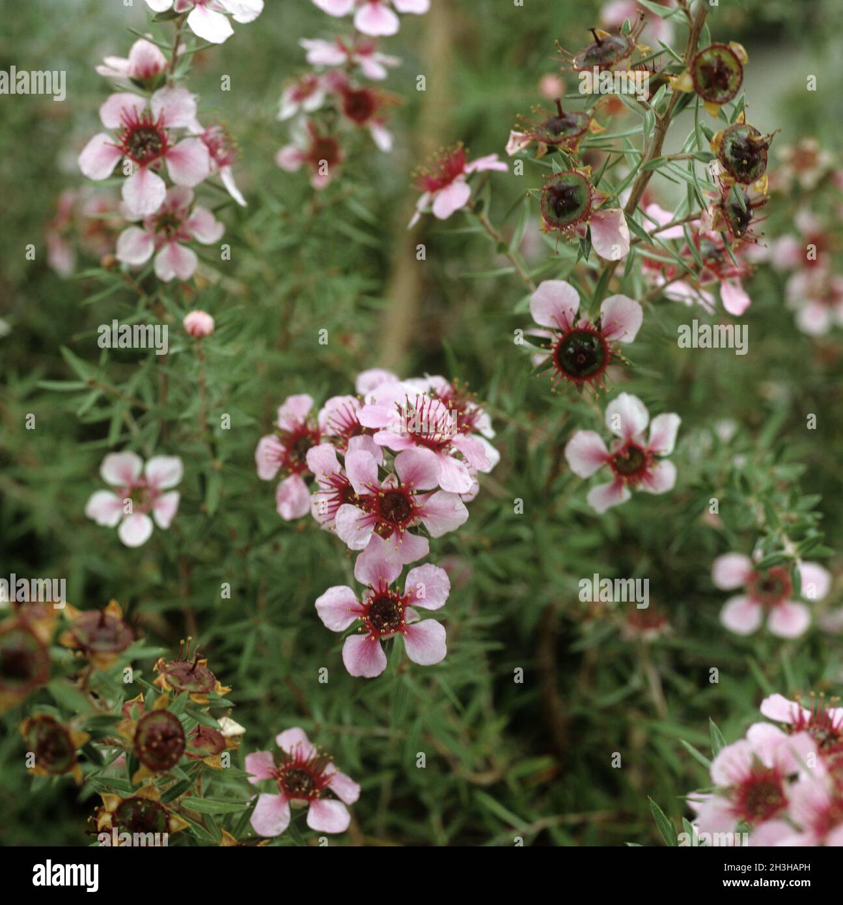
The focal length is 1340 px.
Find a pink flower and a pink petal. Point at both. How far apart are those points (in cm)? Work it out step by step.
Pink flower: at (386, 611), depth ~ 18.8 cm
Pink petal: at (376, 564), depth ~ 18.3 cm
Difference in the image plane ~ 0.7 cm
Depth difference = 18.8 - 18.3 = 0.5 cm
Distance = sqrt(difference in the image plane**2 + depth difference**2) = sqrt(0.7**2 + 0.5**2) = 0.9 cm
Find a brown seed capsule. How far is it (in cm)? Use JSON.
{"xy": [159, 740], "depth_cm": 17.1}
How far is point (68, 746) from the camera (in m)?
0.166
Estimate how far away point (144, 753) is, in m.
0.170
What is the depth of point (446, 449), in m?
0.184
